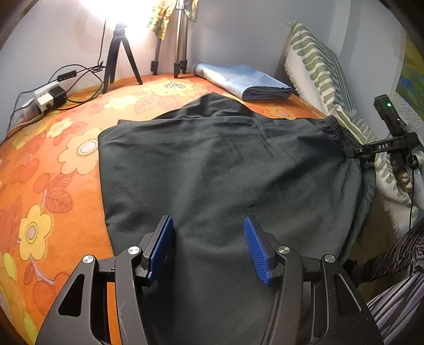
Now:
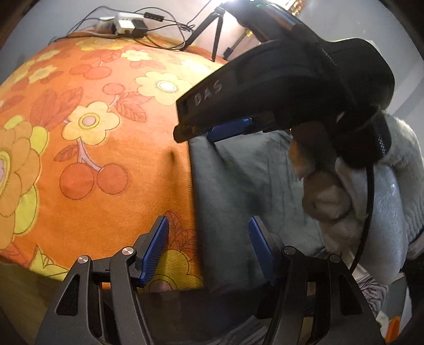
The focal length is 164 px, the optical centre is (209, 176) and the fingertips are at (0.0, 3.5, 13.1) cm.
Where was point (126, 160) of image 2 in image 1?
[67, 265]
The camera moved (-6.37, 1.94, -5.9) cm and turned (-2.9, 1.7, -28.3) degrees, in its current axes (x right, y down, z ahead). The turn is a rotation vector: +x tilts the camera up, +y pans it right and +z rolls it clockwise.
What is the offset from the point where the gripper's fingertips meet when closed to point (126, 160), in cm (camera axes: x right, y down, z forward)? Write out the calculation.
In image 1: (67, 265)
Lens distortion: too large to triangulate
Depth ≈ 13.8 cm
Right of the camera ≈ -7.8 cm
Down from the camera ≈ -1.4 cm
Offset = (right, down, depth) − fingertips = (-7.8, -1.4, 13.8) − (0.0, 3.5, 13.1) = (-7.8, -4.9, 0.7) cm
Between the fingers? no
